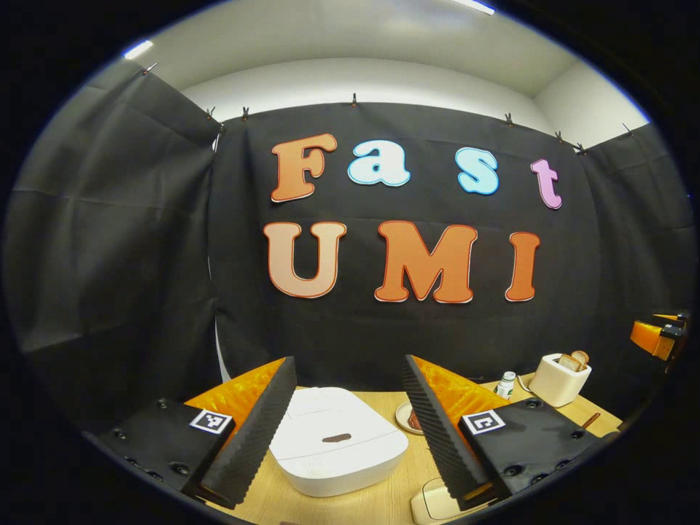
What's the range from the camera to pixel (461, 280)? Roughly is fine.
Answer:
79 cm
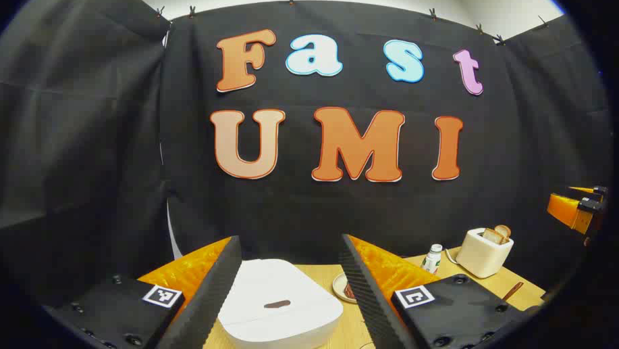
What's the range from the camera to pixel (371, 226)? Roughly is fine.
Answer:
87 cm
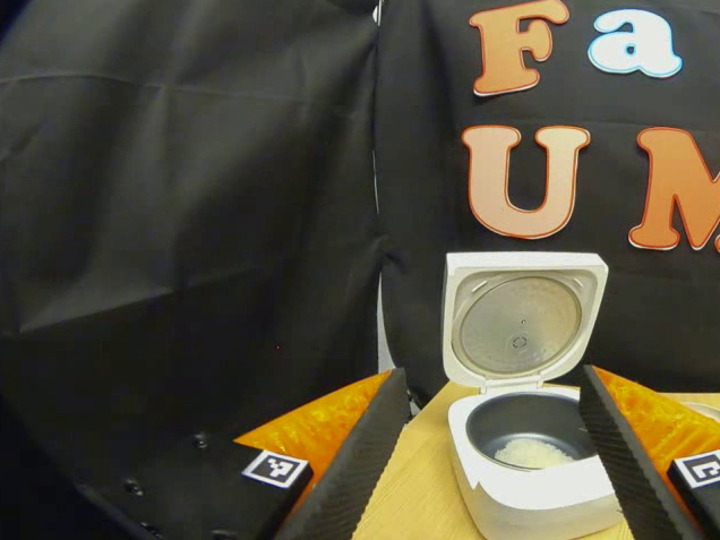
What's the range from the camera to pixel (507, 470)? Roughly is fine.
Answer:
35 cm
